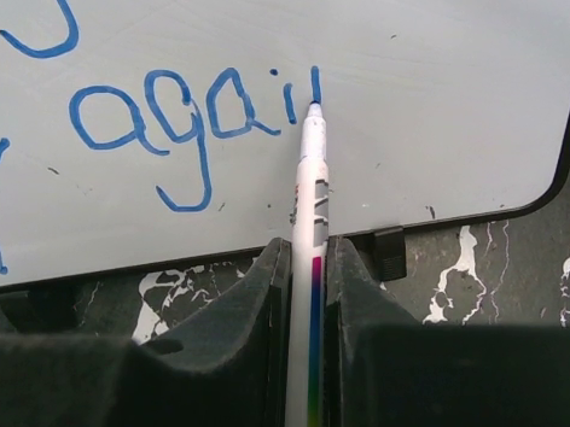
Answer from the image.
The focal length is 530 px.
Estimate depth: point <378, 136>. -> 18.7 centimetres
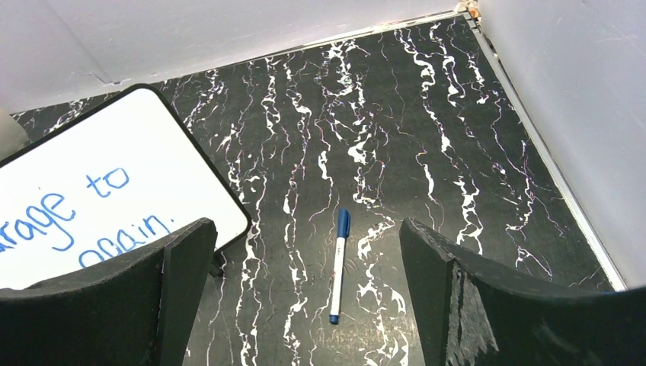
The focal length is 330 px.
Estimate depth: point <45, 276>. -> 35.8 centimetres
